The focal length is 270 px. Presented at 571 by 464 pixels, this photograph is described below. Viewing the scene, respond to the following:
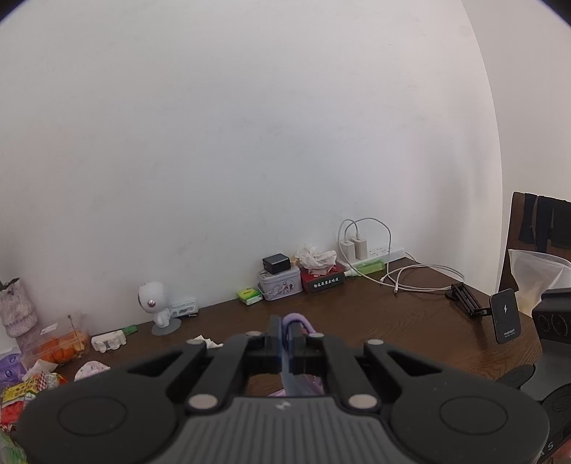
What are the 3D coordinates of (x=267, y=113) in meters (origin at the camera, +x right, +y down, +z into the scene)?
(-0.045, -0.313, 0.670)

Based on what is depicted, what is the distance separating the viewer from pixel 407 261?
766 millimetres

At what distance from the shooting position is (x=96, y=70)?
510 mm

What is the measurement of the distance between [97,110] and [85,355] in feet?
2.132

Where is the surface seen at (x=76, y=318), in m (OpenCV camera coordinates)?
(-0.603, 0.231, 0.579)

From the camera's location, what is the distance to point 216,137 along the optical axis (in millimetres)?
648

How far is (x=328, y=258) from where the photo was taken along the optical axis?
2.302 ft

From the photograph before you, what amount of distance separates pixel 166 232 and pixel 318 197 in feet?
1.381

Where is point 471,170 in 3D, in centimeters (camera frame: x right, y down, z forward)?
(75.4, -26.9, 90.2)

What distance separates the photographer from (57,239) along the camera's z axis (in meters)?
0.564

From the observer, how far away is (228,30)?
1.933ft

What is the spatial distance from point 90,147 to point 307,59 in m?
0.638

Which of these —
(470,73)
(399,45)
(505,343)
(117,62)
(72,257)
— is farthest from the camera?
(470,73)

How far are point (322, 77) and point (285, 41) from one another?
0.507 ft

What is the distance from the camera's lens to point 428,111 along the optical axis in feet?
2.611

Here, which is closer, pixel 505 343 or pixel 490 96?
pixel 505 343

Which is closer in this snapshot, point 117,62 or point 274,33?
point 117,62

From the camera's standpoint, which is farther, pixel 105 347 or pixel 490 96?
pixel 490 96

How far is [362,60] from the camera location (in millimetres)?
701

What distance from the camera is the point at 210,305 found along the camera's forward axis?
715 millimetres

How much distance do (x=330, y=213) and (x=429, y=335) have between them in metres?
0.442

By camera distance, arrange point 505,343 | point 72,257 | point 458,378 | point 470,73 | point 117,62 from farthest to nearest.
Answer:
point 470,73, point 72,257, point 117,62, point 505,343, point 458,378

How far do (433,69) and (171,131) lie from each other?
0.918 metres
